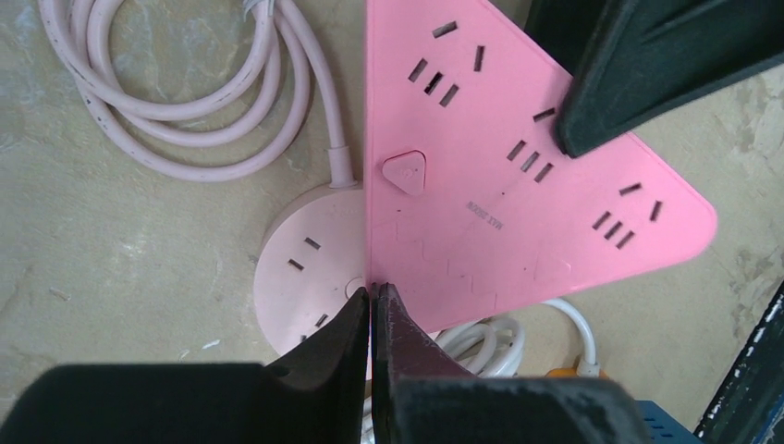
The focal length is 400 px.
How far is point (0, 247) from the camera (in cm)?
17.9
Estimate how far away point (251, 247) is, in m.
0.206
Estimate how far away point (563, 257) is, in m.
0.154
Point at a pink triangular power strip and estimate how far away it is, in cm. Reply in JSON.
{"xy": [529, 226], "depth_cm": 14.9}
